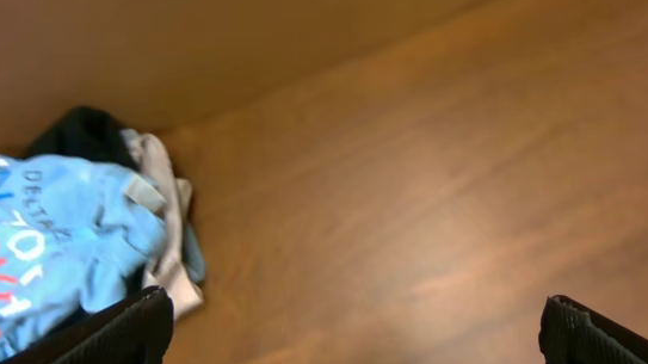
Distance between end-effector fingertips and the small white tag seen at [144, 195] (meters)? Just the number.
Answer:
0.41
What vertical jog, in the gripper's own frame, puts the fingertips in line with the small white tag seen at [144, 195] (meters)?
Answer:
down by 0.14
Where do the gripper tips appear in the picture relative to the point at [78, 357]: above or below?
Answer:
above
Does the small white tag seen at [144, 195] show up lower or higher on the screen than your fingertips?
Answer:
higher
